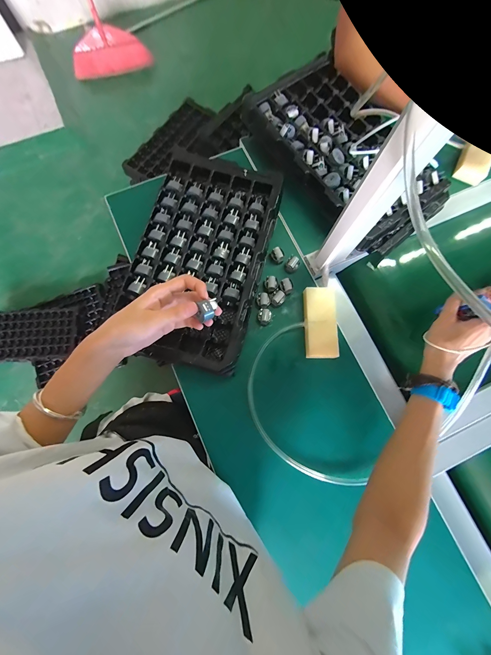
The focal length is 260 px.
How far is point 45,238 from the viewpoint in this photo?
1.369 meters

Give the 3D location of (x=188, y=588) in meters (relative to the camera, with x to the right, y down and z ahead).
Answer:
(-0.044, 0.199, 0.196)

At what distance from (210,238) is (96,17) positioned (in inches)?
74.97

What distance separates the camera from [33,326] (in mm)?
1168

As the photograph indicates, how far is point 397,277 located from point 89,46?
2.095 meters

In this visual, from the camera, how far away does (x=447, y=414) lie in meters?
0.362

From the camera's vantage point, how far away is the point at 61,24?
1.683 metres

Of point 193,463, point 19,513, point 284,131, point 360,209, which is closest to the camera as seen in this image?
point 19,513

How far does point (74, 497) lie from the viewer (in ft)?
0.679

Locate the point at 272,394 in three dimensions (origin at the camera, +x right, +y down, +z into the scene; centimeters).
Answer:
(4.6, 11.7, 44.9)

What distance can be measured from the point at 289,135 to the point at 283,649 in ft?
2.164

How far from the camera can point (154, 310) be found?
296mm

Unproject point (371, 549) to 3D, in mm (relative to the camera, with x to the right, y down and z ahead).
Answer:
(138, 242, 281)

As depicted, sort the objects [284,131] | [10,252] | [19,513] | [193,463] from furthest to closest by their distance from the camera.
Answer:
[10,252] → [284,131] → [193,463] → [19,513]

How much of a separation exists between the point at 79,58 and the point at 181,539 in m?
2.336

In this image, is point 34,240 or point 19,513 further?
point 34,240

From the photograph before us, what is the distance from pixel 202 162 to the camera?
0.457 metres

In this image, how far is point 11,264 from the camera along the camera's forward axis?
132.7 centimetres

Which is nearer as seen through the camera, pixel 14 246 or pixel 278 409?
pixel 278 409

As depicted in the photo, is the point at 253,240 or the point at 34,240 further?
the point at 34,240

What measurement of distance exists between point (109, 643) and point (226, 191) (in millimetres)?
517

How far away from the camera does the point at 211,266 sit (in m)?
0.424

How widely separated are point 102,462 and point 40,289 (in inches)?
55.57
